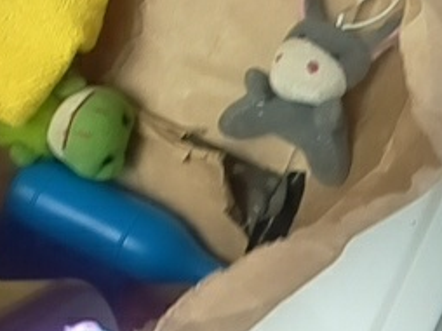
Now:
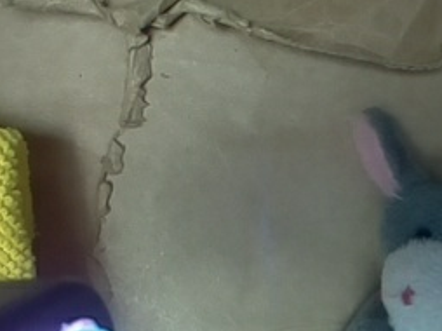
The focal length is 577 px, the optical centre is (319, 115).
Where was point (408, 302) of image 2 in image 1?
[277, 61]
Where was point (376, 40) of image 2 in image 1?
out of view
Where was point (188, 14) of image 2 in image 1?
out of view
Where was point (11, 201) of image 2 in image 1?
out of view
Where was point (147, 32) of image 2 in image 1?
out of view
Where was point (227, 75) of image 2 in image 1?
out of view
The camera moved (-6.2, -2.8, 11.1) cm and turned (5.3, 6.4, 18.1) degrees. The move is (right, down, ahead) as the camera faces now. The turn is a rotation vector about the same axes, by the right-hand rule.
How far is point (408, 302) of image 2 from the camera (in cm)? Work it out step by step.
Match in image 1: (277, 61)
Lens distortion: small
Without the rotation = (277, 61) rotated by (-5.3, -6.4, -18.1) degrees = (206, 139)
Shift in x = 206 − 408 = -202 px
Pixels from centre = 206 − 319 = -113 px
Depth = (focal length × move right − pixels from centre × move ahead) ÷ shift = (577 × (-6.2) − (-113) × 11.1) ÷ (-202) = (-3577.4 − (-1254.3)) ÷ (-202) = -2323.1 ÷ (-202) = 11.5 cm
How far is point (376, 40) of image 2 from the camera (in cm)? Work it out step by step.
Match in image 1: out of view, so can't triangulate
Depth by eye ≈ 15.1 cm
